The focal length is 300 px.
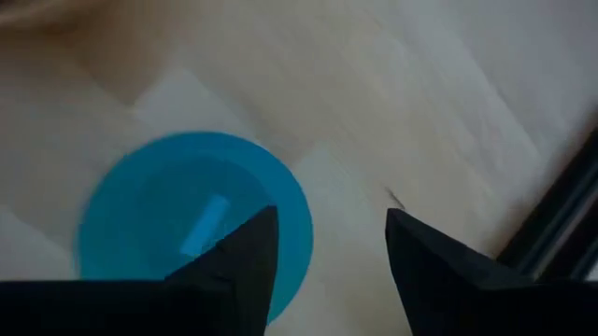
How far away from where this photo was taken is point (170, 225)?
0.197m

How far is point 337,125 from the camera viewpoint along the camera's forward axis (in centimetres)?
22.7

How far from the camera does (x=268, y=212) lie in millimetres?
101

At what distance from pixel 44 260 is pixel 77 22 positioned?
14.5 cm

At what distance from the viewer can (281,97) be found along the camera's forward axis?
0.703 feet

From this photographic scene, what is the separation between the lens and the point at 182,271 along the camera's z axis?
0.063m

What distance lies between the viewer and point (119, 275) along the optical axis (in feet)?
0.623

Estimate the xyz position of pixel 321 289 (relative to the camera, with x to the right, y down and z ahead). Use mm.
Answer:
(15, 92, 233)

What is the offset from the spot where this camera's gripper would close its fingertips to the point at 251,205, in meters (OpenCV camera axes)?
(-0.045, 0.007, 0.099)

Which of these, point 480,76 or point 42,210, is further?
point 480,76

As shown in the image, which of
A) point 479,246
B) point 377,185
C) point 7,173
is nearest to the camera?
point 7,173

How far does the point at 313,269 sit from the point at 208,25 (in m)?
0.187

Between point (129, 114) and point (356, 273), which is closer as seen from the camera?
point (129, 114)

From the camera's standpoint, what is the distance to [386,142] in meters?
0.239

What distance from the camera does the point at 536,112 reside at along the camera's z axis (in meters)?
0.279

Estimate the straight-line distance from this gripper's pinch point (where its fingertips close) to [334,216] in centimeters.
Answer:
12.5

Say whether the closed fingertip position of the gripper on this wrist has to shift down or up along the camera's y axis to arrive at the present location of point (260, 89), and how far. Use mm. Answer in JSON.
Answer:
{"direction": "up", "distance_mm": 73}

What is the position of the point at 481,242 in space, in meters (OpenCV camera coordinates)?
(0.164, 0.067, 0.273)

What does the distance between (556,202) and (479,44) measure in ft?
0.545

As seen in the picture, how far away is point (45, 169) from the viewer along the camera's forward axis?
0.180 m

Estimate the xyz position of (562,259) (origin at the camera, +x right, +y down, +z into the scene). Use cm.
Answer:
(23.8, 8.2, 27.4)

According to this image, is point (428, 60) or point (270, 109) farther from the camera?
point (428, 60)

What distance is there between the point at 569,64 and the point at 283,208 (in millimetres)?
304

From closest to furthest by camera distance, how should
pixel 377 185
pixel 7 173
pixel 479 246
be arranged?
pixel 7 173 → pixel 377 185 → pixel 479 246

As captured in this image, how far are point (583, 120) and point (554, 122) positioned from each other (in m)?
0.038

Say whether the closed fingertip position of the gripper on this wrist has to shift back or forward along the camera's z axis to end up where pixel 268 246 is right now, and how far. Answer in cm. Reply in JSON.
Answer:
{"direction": "back", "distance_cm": 2.6}

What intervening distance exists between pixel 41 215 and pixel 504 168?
356 millimetres
